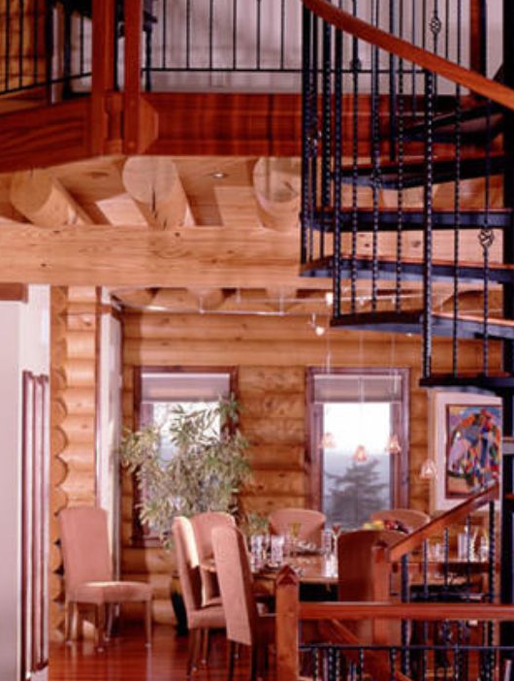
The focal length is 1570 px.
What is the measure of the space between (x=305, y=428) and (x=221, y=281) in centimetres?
604

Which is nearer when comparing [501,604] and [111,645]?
[501,604]

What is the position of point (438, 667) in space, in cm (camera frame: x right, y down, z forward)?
(126, 226, 1098)

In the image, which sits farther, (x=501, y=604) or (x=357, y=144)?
(x=357, y=144)

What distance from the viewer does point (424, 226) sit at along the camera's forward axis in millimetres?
6168

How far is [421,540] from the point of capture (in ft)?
27.7

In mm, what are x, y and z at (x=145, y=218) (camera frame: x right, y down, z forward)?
(-634, -697, 8974)

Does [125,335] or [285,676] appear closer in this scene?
[285,676]

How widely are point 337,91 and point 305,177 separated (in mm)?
482

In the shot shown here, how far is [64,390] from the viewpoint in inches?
519

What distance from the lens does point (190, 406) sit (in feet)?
49.9

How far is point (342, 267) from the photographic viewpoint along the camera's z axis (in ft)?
21.0

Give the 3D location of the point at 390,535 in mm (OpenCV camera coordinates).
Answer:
(803, 1172, 9515)

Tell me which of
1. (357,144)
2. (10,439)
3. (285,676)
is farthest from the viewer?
(10,439)

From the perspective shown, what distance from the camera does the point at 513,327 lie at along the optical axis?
6.27 metres

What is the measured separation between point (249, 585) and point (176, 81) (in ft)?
10.9

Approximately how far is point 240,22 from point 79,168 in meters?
2.39

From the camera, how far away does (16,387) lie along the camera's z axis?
8.95 metres

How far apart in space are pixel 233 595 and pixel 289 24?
148 inches

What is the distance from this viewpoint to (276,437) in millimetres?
15195

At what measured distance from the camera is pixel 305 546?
12868 mm

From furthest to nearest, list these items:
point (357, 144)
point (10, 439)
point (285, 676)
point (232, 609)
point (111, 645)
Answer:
point (111, 645) → point (232, 609) → point (10, 439) → point (357, 144) → point (285, 676)

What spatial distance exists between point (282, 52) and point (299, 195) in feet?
3.77
